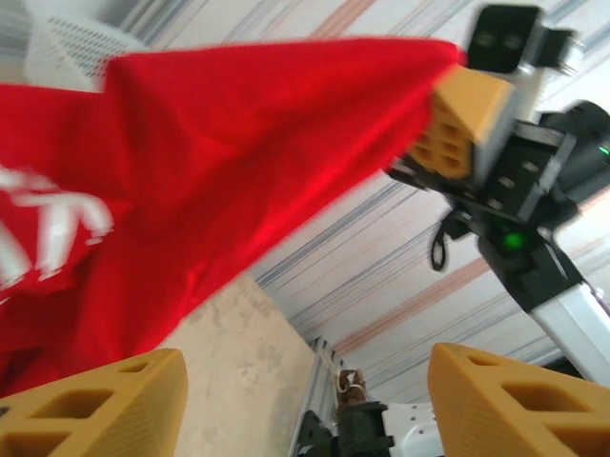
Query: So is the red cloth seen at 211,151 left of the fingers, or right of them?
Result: Left
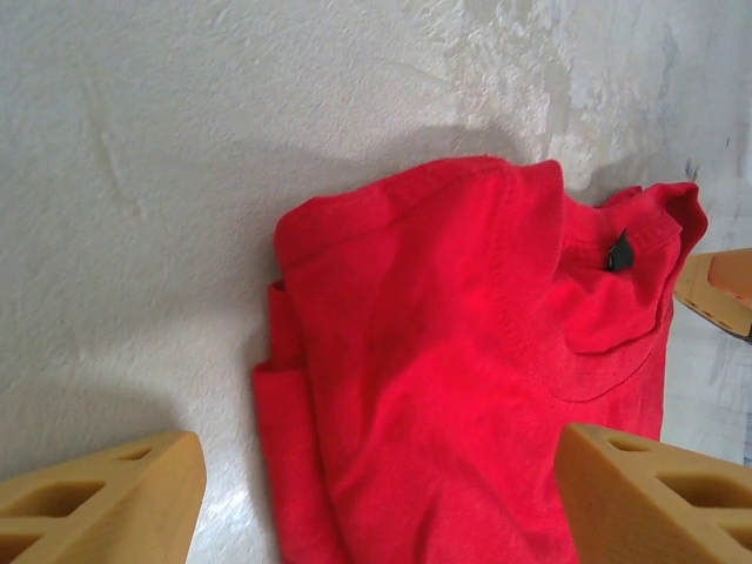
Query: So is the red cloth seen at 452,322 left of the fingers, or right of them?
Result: Right
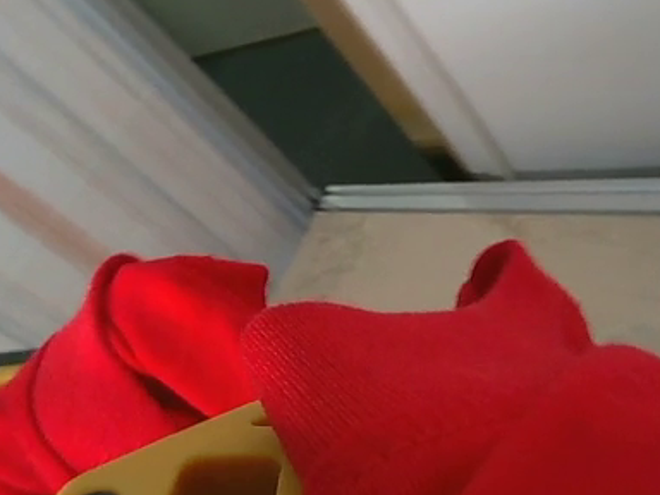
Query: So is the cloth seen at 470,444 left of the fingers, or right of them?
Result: Right
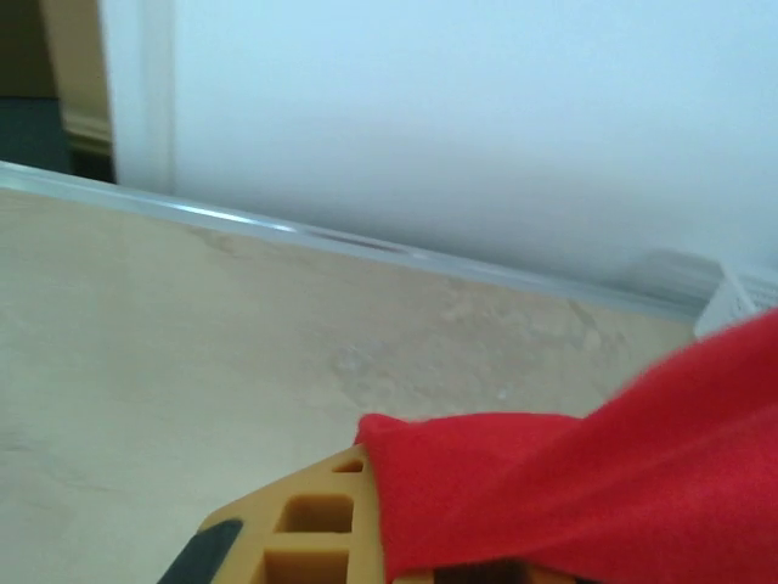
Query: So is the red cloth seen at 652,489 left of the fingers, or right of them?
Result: Right
